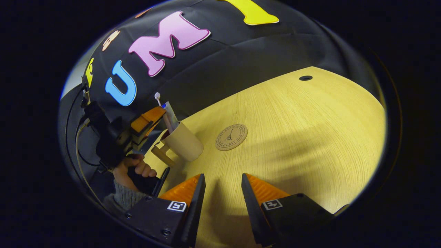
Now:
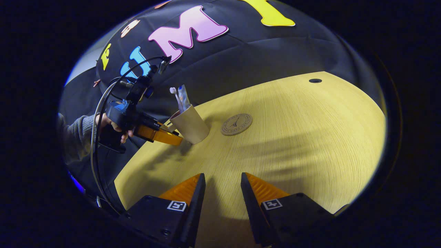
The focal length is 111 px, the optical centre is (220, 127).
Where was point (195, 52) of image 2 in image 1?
[178, 61]
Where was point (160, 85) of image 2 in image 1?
[147, 101]
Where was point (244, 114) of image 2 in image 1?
[237, 124]
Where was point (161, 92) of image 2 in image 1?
[148, 108]
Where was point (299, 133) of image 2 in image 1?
[300, 142]
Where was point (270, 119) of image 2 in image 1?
[267, 128]
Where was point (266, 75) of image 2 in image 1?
[254, 78]
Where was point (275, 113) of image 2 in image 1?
[270, 120]
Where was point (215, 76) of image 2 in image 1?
[202, 85]
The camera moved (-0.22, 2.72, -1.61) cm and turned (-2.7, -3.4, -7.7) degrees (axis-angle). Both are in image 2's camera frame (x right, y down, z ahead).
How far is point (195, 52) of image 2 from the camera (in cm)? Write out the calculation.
In image 1: (178, 61)
Lens distortion: too large to triangulate
Estimated depth ≈ 39.2 cm
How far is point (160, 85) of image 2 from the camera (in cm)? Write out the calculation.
In image 1: (147, 101)
Lens distortion: too large to triangulate
Estimated depth ≈ 56.8 cm
